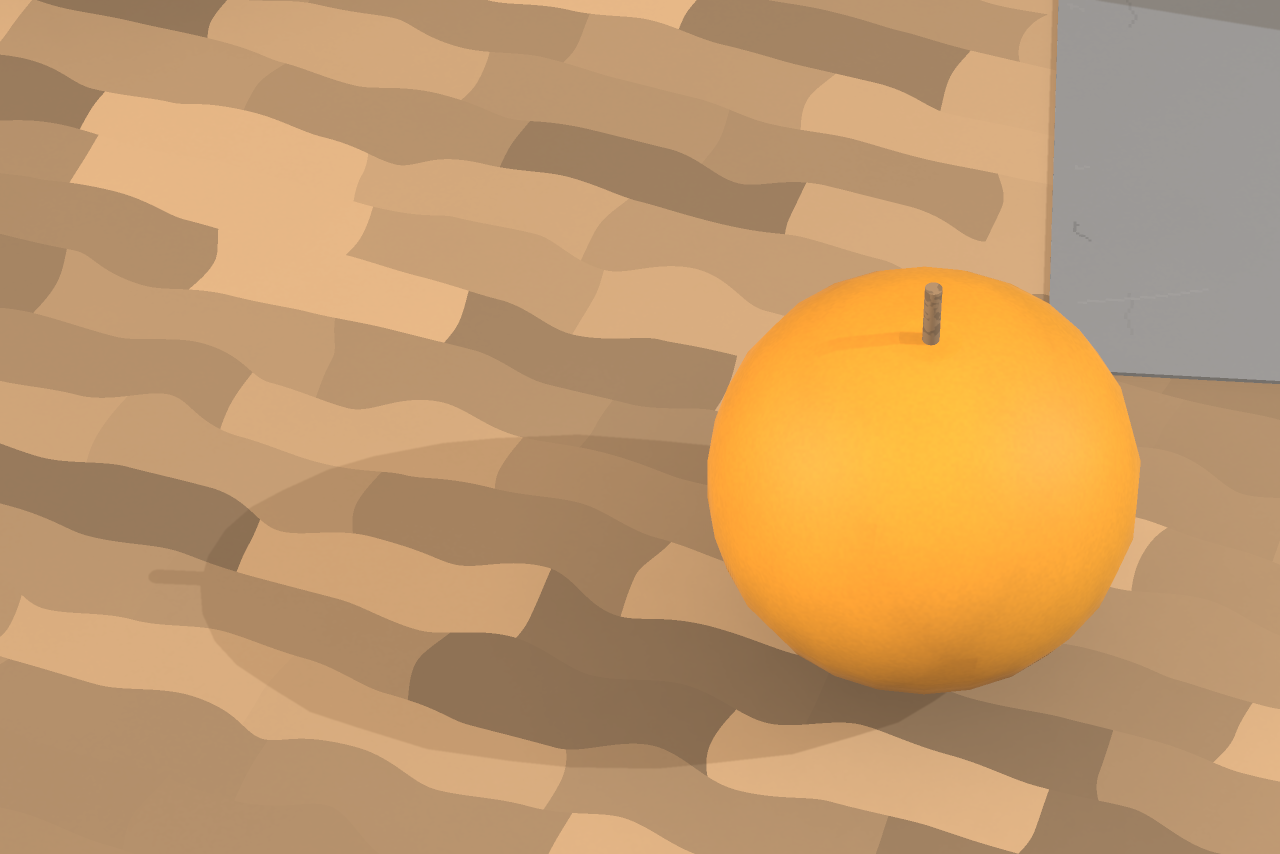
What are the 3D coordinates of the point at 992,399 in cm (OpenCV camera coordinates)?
(5.0, -0.4, 66.7)

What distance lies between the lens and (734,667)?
70.8cm

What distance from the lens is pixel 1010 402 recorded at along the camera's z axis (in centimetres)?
66.8

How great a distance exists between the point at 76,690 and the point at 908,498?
133 mm

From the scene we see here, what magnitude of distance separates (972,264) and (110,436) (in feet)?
0.469

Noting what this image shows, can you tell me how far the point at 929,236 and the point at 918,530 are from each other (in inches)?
4.65

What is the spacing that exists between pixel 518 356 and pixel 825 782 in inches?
3.93

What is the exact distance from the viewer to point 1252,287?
0.762 m

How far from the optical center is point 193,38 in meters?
0.806

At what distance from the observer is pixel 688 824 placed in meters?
0.687

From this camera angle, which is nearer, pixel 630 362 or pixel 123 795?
pixel 123 795

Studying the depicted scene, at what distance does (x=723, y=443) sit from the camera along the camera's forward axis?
2.244 ft

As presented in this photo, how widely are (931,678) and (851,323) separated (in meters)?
0.053

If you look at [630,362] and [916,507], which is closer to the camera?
[916,507]

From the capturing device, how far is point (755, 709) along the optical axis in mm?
702

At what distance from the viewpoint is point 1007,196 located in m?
0.778

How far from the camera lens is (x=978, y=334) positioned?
674 millimetres

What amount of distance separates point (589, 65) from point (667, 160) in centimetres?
2.7

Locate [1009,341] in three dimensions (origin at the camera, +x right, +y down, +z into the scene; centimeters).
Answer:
(5.3, -1.2, 67.4)

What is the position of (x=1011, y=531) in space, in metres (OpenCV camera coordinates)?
(0.053, 0.015, 0.665)
